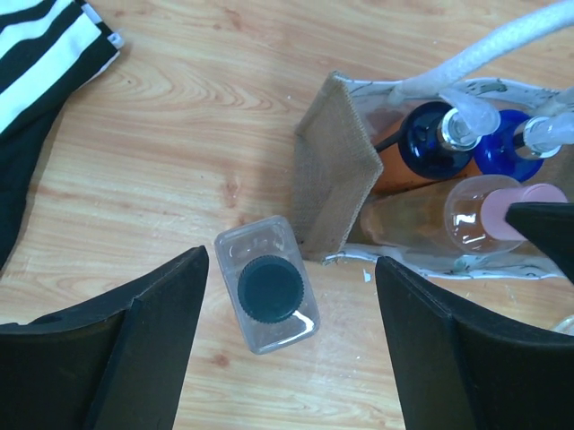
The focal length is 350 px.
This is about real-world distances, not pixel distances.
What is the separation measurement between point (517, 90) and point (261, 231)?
202mm

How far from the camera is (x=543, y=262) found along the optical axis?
0.789 feet

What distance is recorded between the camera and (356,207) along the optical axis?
217mm

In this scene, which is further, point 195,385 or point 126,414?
point 195,385

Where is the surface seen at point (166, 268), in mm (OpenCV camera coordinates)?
(-43, 17, 120)

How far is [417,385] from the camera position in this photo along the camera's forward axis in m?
0.099

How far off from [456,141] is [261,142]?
0.200 metres

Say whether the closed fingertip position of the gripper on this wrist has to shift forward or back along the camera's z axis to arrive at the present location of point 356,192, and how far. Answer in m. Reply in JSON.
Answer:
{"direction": "forward", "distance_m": 0.079}

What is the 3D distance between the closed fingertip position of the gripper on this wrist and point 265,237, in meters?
0.054

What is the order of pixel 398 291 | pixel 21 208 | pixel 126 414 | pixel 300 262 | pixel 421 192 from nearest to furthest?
1. pixel 126 414
2. pixel 398 291
3. pixel 300 262
4. pixel 421 192
5. pixel 21 208

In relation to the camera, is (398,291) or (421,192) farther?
(421,192)

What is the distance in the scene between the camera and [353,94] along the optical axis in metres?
0.239

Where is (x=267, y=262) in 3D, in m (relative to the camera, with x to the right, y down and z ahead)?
(-0.013, 0.023, 0.185)

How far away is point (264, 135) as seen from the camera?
1.195 ft

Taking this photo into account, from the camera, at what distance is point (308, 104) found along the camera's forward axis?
0.372 meters

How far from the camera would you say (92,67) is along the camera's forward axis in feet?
1.037

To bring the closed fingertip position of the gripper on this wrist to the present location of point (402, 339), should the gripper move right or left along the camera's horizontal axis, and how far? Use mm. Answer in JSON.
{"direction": "right", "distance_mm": 36}

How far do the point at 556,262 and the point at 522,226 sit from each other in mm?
21

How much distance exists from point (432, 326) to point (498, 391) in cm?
2.8

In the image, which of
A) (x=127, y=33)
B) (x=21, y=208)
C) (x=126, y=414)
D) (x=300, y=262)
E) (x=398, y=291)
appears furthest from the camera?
(x=127, y=33)

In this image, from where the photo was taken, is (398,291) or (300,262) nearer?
(398,291)

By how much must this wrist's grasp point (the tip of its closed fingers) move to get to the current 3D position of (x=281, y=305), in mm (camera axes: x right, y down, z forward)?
(-5, 27, 36)

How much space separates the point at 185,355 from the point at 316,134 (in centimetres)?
21.8

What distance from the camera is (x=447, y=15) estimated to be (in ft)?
1.306

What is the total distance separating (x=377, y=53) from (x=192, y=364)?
0.383 meters

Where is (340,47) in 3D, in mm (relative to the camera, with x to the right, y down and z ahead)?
(52, -185, 379)

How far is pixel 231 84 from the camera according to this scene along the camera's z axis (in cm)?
36.1
